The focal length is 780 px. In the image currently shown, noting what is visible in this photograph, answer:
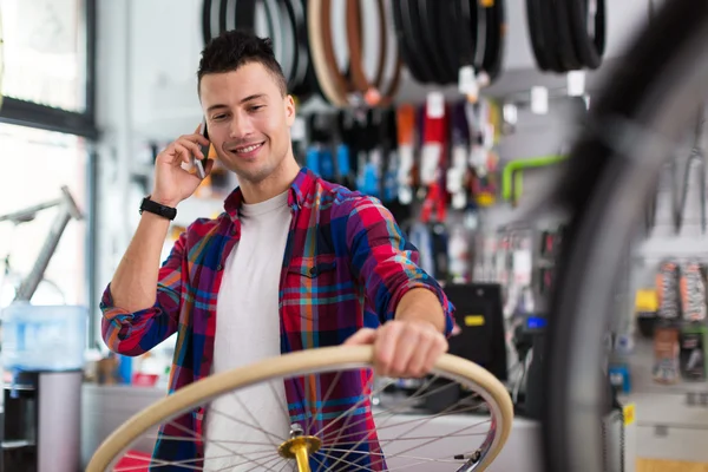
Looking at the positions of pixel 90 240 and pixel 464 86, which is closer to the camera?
pixel 464 86

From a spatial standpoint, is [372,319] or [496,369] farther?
[496,369]

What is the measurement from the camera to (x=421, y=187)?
462 cm

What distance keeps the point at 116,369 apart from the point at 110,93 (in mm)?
2648

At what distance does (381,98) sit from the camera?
463 centimetres

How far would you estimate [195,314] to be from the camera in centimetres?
156

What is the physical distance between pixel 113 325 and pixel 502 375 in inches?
76.2

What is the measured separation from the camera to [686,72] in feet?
1.65

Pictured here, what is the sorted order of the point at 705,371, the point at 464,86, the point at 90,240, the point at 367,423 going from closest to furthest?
the point at 705,371, the point at 367,423, the point at 464,86, the point at 90,240

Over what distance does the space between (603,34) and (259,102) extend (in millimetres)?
2988

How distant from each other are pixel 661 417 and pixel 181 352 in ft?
3.50

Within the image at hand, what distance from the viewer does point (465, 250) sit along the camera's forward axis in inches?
183

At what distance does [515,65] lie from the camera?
15.5 feet

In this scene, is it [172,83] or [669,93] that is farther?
[172,83]

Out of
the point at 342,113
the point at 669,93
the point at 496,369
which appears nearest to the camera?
the point at 669,93

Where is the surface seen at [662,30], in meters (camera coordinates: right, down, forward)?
(0.20, -0.13, 0.50)

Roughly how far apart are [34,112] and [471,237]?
3.05 m

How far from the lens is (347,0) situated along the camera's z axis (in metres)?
4.69

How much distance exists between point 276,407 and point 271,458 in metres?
0.15

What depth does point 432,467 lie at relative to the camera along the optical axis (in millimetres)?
1845

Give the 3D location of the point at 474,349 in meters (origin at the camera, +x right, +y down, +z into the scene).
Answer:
(0.47, 0.44, 3.03)

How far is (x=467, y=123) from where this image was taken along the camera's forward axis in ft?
14.9

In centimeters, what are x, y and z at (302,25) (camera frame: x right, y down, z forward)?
(-32, -131, 487)
